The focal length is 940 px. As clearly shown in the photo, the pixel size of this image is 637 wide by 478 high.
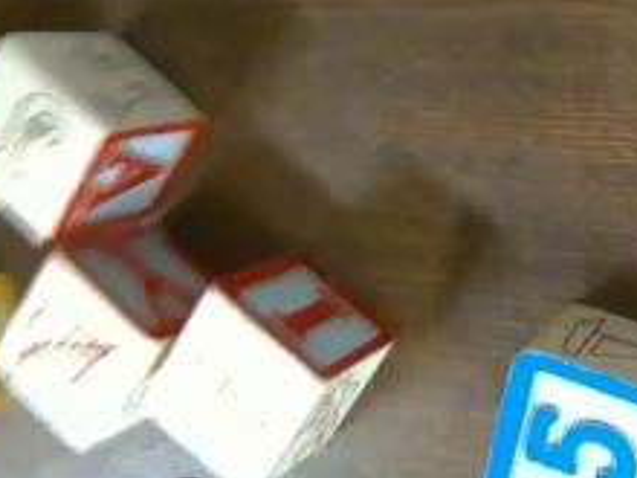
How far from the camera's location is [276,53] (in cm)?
20.8

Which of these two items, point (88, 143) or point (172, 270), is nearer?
point (88, 143)

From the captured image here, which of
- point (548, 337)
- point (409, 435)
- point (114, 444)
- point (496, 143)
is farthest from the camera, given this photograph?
point (114, 444)

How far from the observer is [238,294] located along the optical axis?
0.626 ft

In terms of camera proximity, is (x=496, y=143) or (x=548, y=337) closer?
(x=548, y=337)

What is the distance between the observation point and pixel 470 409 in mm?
200

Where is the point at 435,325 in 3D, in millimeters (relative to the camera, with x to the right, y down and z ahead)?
(25, 18, 200)

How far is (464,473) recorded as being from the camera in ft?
0.666

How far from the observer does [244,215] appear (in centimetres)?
22.0

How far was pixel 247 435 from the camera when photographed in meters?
0.191

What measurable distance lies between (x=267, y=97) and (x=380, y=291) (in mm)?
49

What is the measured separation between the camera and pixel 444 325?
0.199 meters

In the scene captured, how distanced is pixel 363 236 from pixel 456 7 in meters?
0.053

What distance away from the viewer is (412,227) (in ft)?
0.652

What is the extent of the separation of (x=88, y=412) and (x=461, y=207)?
86mm

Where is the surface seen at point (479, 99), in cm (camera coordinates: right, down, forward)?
(3.2, -2.8, 18.6)

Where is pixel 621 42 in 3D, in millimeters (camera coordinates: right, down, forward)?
(57, -37, 169)

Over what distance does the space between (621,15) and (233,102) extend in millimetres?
89

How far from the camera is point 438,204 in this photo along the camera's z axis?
195 mm

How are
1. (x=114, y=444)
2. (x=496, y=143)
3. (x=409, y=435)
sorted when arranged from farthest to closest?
(x=114, y=444), (x=409, y=435), (x=496, y=143)

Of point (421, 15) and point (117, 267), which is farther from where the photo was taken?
point (117, 267)

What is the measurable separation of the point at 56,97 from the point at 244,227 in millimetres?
47

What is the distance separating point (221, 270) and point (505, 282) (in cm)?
6.8
